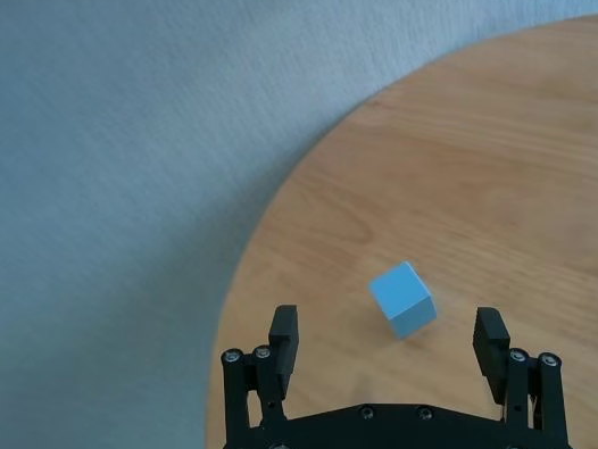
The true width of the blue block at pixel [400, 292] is 3.0cm.
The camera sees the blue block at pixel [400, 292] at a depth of 27.3cm.
